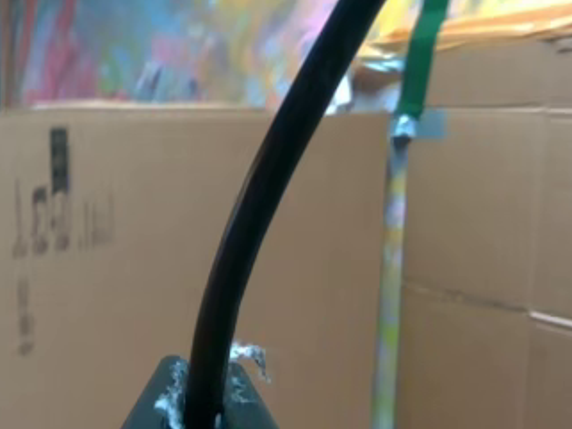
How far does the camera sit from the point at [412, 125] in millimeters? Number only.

1040

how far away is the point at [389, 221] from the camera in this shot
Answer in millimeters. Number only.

1096

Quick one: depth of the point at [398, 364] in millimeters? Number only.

1126

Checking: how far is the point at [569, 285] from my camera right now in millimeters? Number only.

913

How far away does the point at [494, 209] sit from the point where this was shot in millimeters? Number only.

968

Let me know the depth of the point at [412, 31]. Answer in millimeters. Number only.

1012

